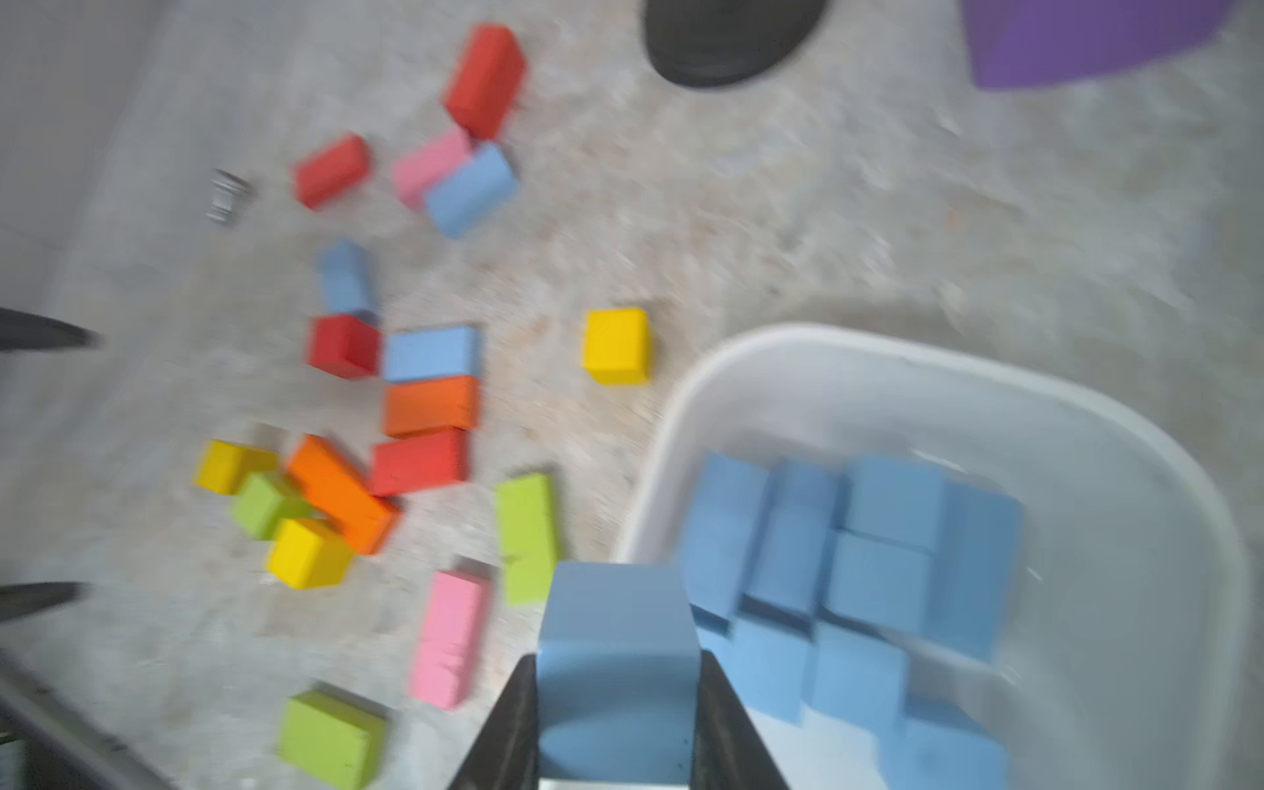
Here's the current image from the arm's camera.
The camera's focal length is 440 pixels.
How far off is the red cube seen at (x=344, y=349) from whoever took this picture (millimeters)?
roughly 286mm
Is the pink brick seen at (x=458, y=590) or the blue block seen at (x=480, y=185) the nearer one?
the pink brick
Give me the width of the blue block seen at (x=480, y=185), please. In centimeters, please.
roughly 3.5cm
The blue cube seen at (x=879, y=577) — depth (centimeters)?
roughly 17.3cm
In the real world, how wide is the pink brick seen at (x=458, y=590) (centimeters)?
roughly 3.2cm
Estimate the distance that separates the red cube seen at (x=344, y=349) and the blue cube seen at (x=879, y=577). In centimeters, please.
roughly 31.6cm
